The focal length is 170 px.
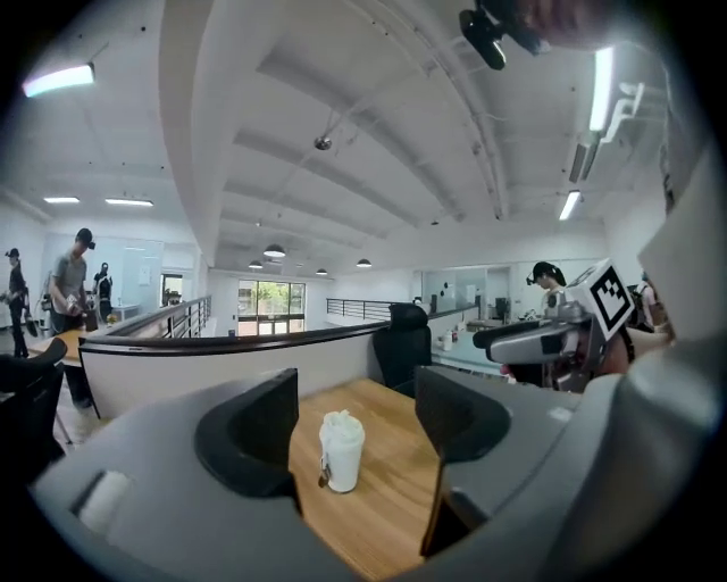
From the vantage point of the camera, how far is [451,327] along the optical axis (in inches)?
82.67

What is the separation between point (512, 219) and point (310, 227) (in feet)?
21.56

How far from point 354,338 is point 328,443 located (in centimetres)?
66.1

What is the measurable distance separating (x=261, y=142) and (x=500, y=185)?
4.63m

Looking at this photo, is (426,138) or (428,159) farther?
(428,159)

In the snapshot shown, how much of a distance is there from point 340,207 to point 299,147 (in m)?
2.37

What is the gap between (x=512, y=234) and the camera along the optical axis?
3.88 metres

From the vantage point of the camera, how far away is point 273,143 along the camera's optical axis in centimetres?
230.3

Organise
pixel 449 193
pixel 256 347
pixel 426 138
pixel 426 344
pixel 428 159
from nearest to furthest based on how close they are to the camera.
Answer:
1. pixel 256 347
2. pixel 426 344
3. pixel 426 138
4. pixel 428 159
5. pixel 449 193

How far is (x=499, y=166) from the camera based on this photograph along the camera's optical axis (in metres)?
2.12

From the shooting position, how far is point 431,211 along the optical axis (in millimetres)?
4821

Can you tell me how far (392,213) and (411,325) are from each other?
4.40 meters

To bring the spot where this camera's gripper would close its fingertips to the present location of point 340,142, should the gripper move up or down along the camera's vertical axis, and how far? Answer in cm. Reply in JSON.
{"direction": "up", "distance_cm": 254.1}

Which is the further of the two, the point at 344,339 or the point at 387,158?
the point at 387,158

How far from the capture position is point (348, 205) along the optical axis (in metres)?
4.64

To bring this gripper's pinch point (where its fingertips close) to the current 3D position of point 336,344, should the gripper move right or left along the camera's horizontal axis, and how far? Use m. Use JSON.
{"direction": "left", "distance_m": 0.119}

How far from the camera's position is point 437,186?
136.05 inches

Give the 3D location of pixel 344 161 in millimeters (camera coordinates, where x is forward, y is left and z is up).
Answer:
(2940, 280, 2508)

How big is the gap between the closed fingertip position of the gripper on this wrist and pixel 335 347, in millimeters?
762

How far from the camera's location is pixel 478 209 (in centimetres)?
412.8

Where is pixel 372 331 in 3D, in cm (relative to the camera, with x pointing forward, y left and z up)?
(100.0, -7.8, -25.6)

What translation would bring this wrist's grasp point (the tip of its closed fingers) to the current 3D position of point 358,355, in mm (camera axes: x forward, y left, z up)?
(813, 11, -322)

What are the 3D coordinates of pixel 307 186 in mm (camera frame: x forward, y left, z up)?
(3709, 1249, 2460)

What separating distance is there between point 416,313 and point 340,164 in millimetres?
3378

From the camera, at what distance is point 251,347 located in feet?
1.87

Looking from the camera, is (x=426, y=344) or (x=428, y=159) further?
(x=428, y=159)

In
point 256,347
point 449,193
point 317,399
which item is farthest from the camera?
point 449,193
